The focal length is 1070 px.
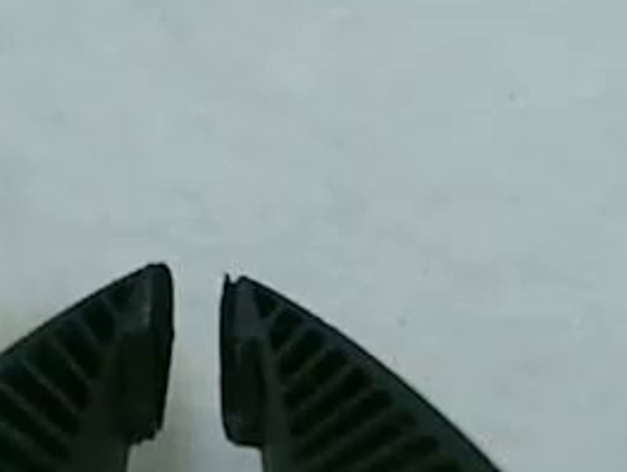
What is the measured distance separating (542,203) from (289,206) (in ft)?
0.135

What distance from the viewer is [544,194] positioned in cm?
17.6

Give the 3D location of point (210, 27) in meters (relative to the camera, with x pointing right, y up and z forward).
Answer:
(-0.017, 0.034, 0.175)

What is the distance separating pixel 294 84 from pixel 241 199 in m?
0.022

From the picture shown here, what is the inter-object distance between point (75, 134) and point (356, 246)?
0.156 feet

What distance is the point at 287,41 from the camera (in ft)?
0.578

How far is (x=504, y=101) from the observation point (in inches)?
7.05

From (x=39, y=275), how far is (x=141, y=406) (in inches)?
1.68

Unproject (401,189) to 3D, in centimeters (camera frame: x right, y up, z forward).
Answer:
(1.4, 0.7, 17.2)

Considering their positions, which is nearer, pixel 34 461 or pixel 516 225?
pixel 34 461

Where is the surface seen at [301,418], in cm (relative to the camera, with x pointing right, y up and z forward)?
(-0.1, -1.8, 10.9)

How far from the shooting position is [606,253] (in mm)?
175

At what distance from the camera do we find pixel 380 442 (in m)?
0.106

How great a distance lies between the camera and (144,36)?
0.173 meters

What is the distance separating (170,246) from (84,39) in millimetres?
38

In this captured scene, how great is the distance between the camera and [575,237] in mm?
175

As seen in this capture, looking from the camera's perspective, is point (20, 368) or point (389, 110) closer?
point (20, 368)

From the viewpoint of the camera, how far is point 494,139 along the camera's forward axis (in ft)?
0.581

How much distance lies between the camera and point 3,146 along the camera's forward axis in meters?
0.165

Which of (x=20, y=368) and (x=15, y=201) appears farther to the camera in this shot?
(x=15, y=201)
